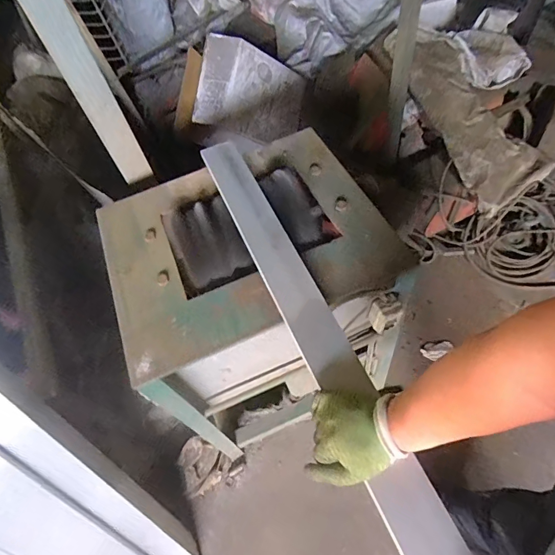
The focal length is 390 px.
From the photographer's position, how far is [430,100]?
1.414 meters

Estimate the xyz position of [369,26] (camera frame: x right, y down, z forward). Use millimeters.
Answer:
(475, -1300, 2039)

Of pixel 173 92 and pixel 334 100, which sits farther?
pixel 173 92

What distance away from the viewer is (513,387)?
0.369 m

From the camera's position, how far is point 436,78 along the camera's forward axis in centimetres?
155.3

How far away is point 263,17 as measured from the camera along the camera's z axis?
6.878 ft

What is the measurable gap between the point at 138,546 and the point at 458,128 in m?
1.673

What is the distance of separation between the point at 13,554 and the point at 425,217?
5.485 feet

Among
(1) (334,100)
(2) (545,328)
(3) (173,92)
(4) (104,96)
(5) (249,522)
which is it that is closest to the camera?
(2) (545,328)

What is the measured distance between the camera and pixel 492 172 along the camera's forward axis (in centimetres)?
143.1

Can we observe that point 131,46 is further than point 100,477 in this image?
Yes

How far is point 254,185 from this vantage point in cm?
85.6

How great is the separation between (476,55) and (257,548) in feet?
6.751

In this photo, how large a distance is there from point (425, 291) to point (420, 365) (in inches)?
10.79

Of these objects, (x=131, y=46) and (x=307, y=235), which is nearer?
(x=307, y=235)

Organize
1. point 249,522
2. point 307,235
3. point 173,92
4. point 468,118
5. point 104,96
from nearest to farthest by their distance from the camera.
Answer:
1. point 307,235
2. point 104,96
3. point 249,522
4. point 468,118
5. point 173,92

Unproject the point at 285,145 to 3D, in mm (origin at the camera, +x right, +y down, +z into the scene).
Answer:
(20, -341, 1011)

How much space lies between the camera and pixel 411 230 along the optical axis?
166.1 cm

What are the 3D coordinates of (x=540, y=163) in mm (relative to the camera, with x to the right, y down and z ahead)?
(1070, -462, 1614)

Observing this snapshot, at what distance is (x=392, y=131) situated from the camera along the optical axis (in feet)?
5.372

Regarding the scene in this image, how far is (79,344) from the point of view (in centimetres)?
117.3

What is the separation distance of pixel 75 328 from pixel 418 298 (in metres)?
1.181

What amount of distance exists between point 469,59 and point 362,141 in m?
0.555
